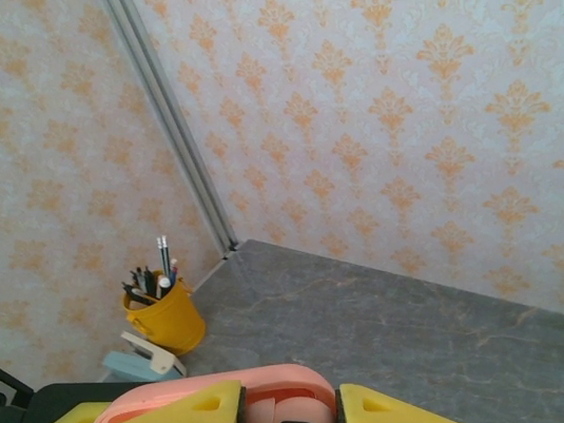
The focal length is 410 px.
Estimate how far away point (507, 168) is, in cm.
47.4
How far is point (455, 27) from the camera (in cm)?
41.5
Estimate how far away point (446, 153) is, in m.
0.507
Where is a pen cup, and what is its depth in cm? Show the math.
Pixel: (170, 322)
Edges: (136, 329), (197, 311)
Apparent size = √((197 - 136)² + (329 - 311)²) = 64 px
Real size ≈ 10.0 cm
Depth = focal length · real size / apparent size = 410 · 10.0 / 64 = 64.1 cm
